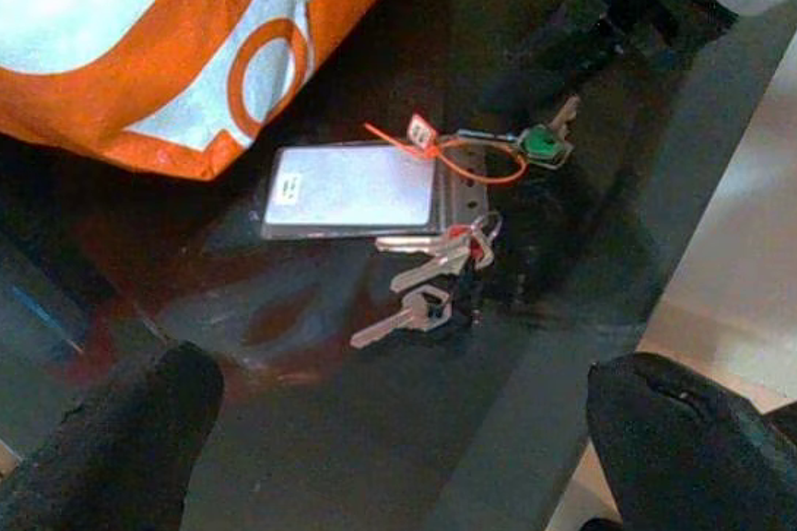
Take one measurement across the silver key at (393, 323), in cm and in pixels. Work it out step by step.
Physical size ~ 4.6 cm
Edge pixels: (351, 345), (449, 296)
Size in pixels = sqrt((449 - 351)**2 + (345 - 296)**2) = 110 px
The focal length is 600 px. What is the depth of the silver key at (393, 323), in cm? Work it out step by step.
Depth = focal length * physical size / size in pixels = 600 * 4.6 / 110 = 25.1 cm
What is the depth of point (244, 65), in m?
0.28
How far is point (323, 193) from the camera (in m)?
0.29
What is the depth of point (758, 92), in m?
0.29
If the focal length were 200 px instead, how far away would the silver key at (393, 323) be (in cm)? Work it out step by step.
Depth = focal length * physical size / size in pixels = 200 * 4.6 / 110 = 8.4 cm
